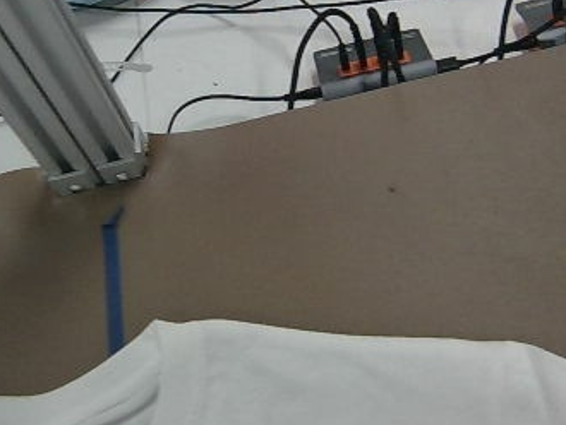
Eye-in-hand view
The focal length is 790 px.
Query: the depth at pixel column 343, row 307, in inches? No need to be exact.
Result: 19 inches
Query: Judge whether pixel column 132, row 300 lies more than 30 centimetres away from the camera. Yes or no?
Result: Yes
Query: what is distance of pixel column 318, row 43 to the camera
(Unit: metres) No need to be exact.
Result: 0.70 metres
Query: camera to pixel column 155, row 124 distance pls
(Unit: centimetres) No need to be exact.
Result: 69 centimetres
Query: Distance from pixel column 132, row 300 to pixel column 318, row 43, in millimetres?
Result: 317 millimetres
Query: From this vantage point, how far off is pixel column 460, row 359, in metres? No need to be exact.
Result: 0.45 metres
